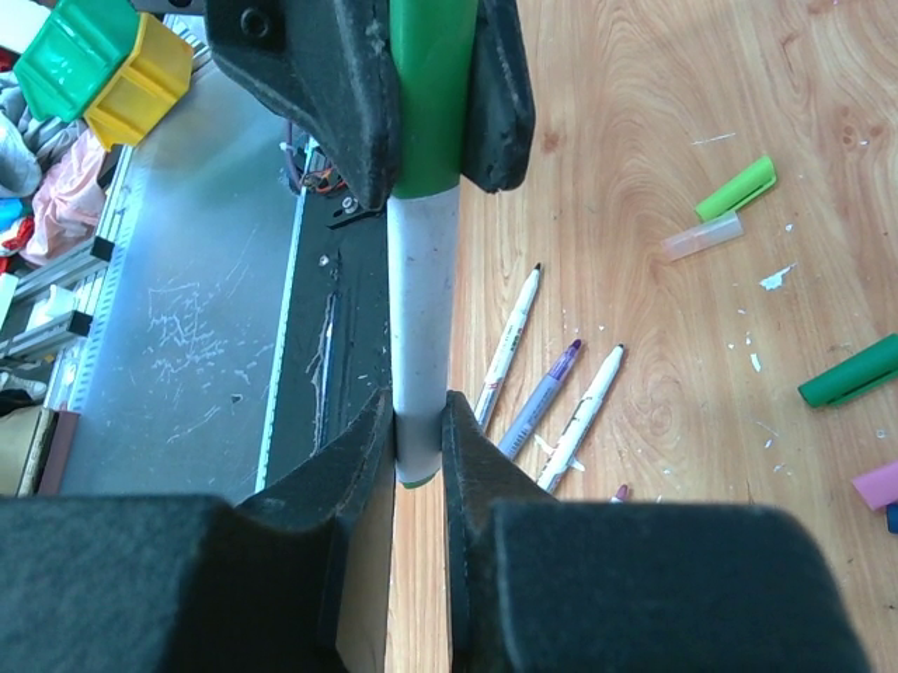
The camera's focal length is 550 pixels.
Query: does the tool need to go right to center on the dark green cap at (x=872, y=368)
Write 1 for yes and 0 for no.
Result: 1
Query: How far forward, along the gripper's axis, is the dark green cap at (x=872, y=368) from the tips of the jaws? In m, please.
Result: 0.050 meters.
